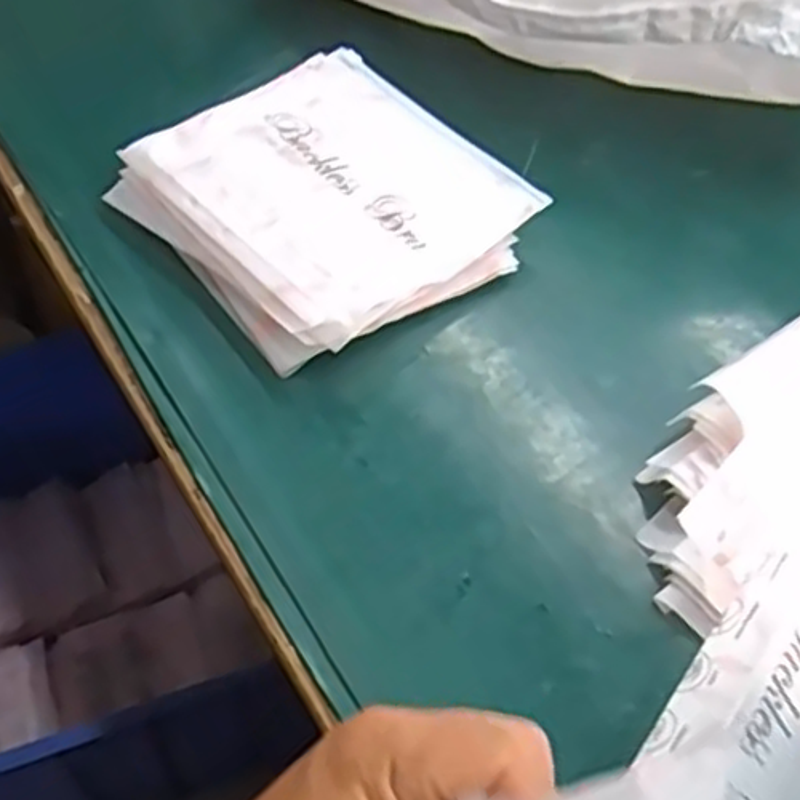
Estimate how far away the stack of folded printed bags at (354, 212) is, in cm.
57.6
